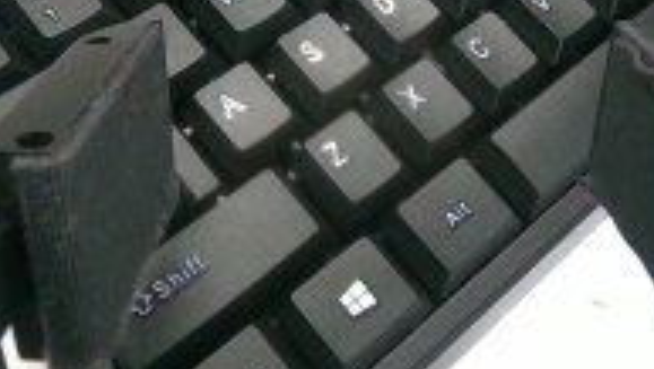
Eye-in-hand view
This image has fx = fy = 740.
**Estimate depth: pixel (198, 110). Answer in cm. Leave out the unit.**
12.9

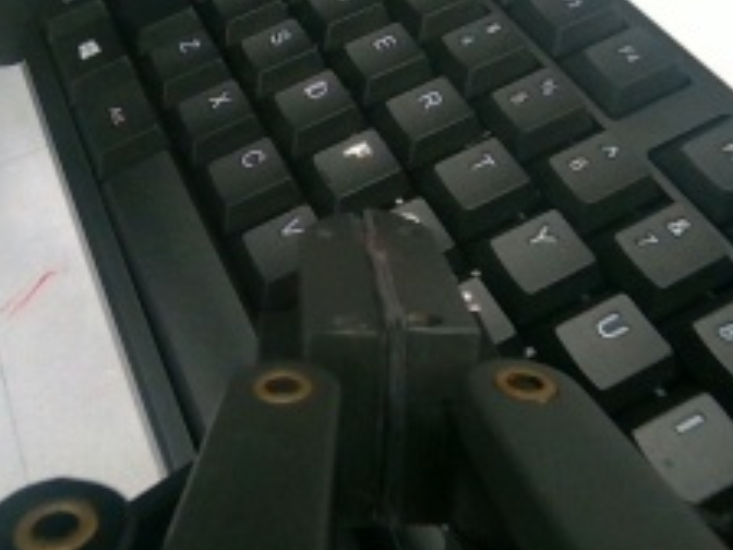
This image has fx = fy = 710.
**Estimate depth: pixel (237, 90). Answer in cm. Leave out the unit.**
14.8

